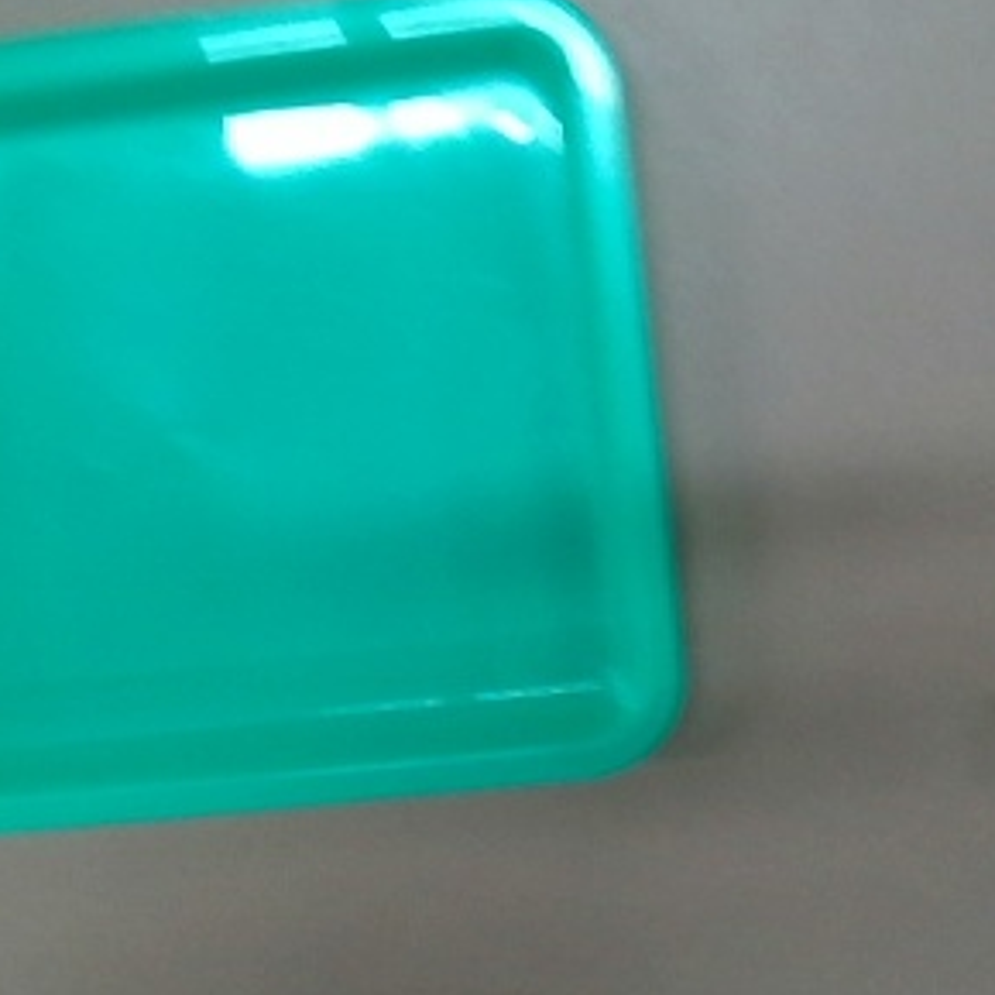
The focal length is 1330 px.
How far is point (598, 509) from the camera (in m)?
0.480
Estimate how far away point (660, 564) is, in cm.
46.5
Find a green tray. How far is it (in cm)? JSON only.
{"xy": [162, 410], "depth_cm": 47.7}
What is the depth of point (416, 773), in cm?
49.1
